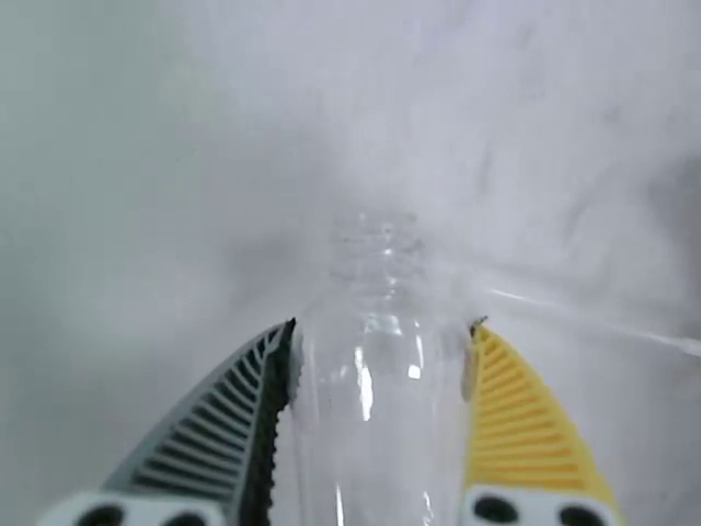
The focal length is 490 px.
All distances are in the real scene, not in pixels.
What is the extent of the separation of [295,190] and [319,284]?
3.0cm

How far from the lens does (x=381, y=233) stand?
14.5cm

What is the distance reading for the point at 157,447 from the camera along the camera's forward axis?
3.43 inches

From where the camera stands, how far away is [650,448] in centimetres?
14.8

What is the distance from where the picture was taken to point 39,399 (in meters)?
0.168

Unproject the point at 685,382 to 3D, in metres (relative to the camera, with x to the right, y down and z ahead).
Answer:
(0.098, 0.034, 0.145)

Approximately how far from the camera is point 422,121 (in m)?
0.144

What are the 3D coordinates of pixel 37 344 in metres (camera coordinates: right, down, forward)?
(-0.105, 0.027, 0.166)

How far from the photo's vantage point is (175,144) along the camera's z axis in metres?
0.154

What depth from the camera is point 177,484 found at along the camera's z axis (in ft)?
0.264

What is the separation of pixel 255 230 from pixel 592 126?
10.2 cm

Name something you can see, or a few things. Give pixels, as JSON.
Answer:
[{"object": "uncapped bottle", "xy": [378, 422]}]

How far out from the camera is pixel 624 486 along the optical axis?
0.491 ft

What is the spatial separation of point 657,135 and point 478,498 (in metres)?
0.116
